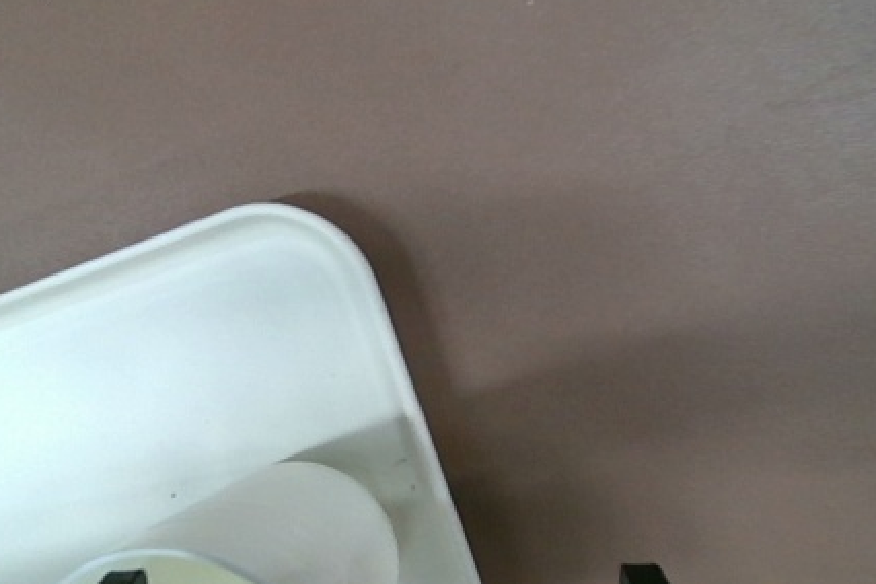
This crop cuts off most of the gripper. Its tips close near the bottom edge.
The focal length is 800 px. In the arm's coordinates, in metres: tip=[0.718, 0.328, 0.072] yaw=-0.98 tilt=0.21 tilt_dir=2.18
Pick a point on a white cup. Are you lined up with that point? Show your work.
White cup: at (270, 574)
Going straight down, the gripper lands at: (445, 468)
Error right in the image ≈ -0.022 m
Error up in the image ≈ 0.004 m
Image right, in the arm's axes = (cos(yaw), sin(yaw)) = (cos(-0.98), sin(-0.98)) = (0.557, -0.830)
Image up, in the arm's axes = (-sin(yaw), cos(yaw)) = (0.830, 0.557)
Move = error right · image right + error up · image up = -0.022 · (0.557, -0.830) + 0.004 · (0.830, 0.557) = (-0.009, 0.020) m
Target = tip + move = (0.718, 0.328) + (-0.009, 0.020) = (0.709, 0.348) m
Length of the move = √((-0.009)² + 0.020²) = 0.022 m
Lined up (within 0.02 m)? 0.022 ≥ 0.02, so no
